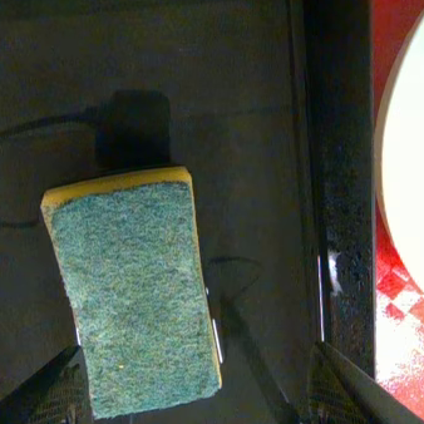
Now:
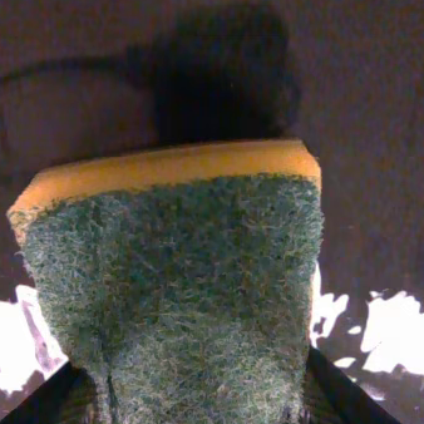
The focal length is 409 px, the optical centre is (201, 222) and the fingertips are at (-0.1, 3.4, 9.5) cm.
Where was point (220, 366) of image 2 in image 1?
[153, 279]
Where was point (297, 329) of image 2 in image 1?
[189, 255]
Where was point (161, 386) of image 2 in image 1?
[123, 293]
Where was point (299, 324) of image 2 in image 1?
[190, 252]
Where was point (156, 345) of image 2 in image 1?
[119, 270]
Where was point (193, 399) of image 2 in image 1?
[141, 297]
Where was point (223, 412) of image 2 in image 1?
[158, 305]
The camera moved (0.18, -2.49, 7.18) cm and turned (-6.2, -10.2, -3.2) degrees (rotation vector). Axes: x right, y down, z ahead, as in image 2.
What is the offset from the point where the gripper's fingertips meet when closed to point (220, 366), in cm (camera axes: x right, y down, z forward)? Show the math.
Match in image 1: (153, 279)
Lens distortion: small
With the camera's turn undone = (153, 279) rotated by (6.2, 10.2, 3.2) degrees = (224, 233)
Disparity in y = 233 − 366 = -133 px
Pixels from centre = 233 − 222 = 11 px
Depth = (focal length × move down − pixels from centre × move ahead) / disparity = (409 × (-2.49) − 11 × 7.18) / (-133) = (-1018.41 − 78.98) / (-133) = -1097.39 / (-133) = 8.3 cm
Right of the camera = (x − centre x) × depth / focal length = (220 − 201) × 8.3 / 409 = 0.4 cm
Down from the camera = (y − centre y) × depth / focal length = (366 − 222) × 8.3 / 409 = 2.9 cm
From the fingertips = (right, down, depth) − fingertips = (0.4, 2.9, 8.3) − (-0.1, 3.4, 9.5) = (0.5, -0.5, -1.2) cm
Is that point where the fingertips would close? yes
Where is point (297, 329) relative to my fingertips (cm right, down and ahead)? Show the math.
Match in image 1: (189, 255)
Lens distortion: small
With the camera's turn undone = (189, 255) rotated by (6.2, 10.2, 3.2) degrees = (262, 212)
Disparity in y = 212 − 329 = -117 px
Pixels from centre = 212 − 222 = -10 px
Depth = (focal length × move down − pixels from centre × move ahead) / disparity = (409 × (-2.49) − (-10) × 7.18) / (-117) = (-1018.41 − (-71.8)) / (-117) = -946.61 / (-117) = 8.1 cm
Right of the camera = (x − centre x) × depth / focal length = (297 − 201) × 8.1 / 409 = 1.9 cm
Down from the camera = (y − centre y) × depth / focal length = (329 − 222) × 8.1 / 409 = 2.1 cm
From the fingertips = (right, down, depth) − fingertips = (1.9, 2.1, 8.1) − (-0.1, 3.4, 9.5) = (2.0, -1.3, -1.4) cm
Is that point where the fingertips would close? maybe
